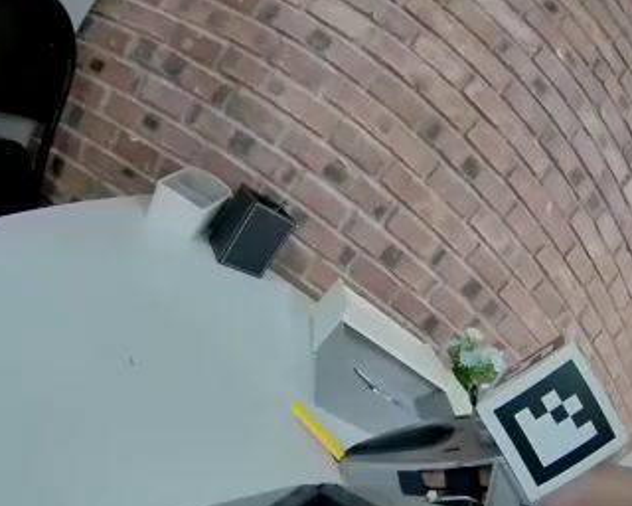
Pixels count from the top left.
nearer of pixel 405,368 and pixel 311,117 - pixel 405,368
camera distance pixel 433,163 minus pixel 113,358 - 37.0cm
pixel 297,253 distance from pixel 433,163 - 31.9cm
pixel 544,501 depth (from camera) - 10.4cm
distance between pixel 405,368 and pixel 384,311 - 19.8cm
3D distance between pixel 544,501 and pixel 311,117 - 60.5cm
pixel 384,311 observed depth - 63.3cm
